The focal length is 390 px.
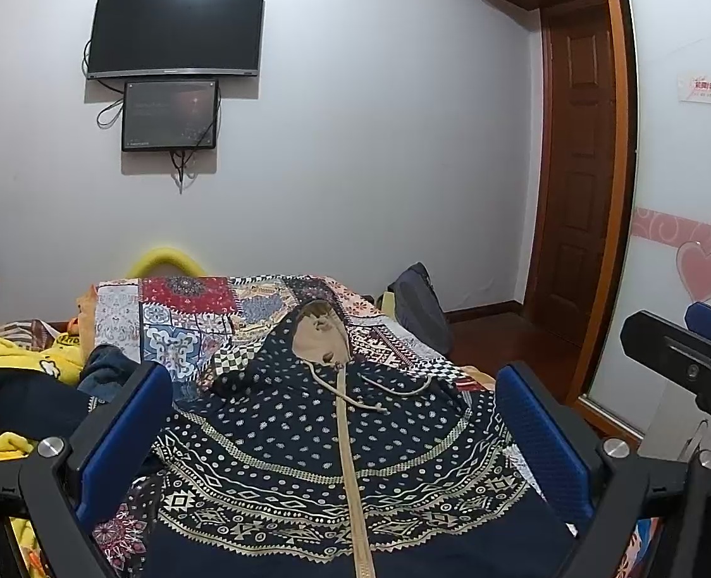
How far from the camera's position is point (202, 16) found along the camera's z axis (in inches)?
45.81

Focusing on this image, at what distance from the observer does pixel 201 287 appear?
3.055 ft

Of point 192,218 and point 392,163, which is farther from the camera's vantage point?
point 392,163

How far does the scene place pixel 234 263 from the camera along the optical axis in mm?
1640

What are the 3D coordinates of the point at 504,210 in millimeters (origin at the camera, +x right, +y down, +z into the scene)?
(912, -459, 2205)

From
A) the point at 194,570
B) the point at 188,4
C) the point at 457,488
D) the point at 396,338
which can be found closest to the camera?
the point at 194,570

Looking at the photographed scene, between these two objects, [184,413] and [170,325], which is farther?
[170,325]

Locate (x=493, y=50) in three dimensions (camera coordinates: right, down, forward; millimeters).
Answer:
(826, -1351, 1827)

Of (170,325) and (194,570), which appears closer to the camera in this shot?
(194,570)

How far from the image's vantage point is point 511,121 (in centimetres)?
202.7

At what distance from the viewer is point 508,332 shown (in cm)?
221.0

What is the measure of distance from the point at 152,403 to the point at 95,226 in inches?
63.60

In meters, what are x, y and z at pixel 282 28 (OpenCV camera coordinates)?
(-0.303, -1.114, 1.368)

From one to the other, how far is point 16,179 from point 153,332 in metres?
1.18

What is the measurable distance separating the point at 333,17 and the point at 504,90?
1109 millimetres

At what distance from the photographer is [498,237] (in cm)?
224.6

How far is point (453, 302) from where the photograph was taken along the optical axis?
2.25 metres

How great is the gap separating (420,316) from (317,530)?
1534 mm

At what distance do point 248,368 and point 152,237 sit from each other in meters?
1.14

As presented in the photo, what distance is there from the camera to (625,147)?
999mm

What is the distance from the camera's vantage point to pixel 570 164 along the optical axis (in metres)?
1.90

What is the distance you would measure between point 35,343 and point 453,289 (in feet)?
6.66

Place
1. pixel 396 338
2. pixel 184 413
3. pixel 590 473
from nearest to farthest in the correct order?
pixel 590 473, pixel 184 413, pixel 396 338
